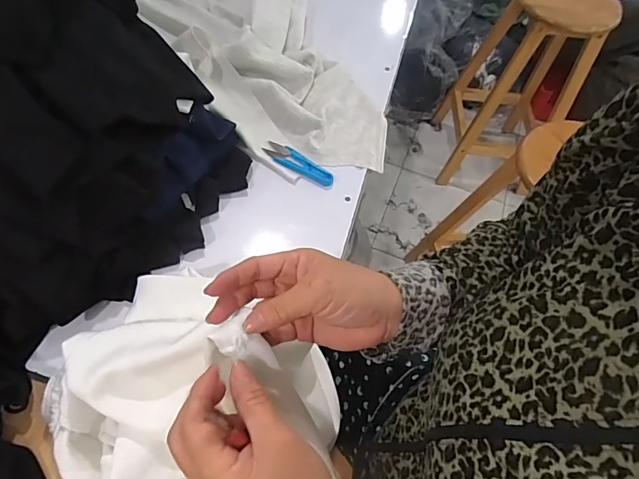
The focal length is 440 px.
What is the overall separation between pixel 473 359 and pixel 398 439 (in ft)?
0.435

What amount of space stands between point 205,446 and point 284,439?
4.6 centimetres

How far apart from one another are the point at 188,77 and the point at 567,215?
46.8 cm

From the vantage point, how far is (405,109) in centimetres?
177.5

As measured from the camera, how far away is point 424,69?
1.730 meters

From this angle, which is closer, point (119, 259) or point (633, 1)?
point (119, 259)

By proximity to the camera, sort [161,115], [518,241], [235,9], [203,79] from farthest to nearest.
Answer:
[235,9] → [203,79] → [161,115] → [518,241]

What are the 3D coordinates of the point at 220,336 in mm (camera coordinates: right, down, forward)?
(-69, 67, 296)

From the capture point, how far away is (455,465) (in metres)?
0.269

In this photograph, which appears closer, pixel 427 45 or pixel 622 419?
pixel 622 419

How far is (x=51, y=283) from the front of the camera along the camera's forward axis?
1.504 feet

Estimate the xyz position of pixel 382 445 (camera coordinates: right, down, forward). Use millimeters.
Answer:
(55, 187, 396)

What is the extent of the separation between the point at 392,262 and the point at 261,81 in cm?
90.2

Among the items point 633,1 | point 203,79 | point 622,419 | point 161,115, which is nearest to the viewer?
point 622,419

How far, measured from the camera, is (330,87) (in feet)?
2.402

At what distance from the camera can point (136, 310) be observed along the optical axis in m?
0.434

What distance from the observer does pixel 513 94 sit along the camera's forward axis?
166.7 centimetres

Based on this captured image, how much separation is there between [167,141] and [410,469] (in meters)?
0.425

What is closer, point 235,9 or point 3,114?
point 3,114

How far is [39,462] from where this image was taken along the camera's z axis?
0.421 metres

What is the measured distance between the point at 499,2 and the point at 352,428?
190.9cm

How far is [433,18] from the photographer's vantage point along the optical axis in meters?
1.696

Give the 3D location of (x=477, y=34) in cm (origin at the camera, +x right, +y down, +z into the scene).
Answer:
(60.8, -79.5, 176.3)
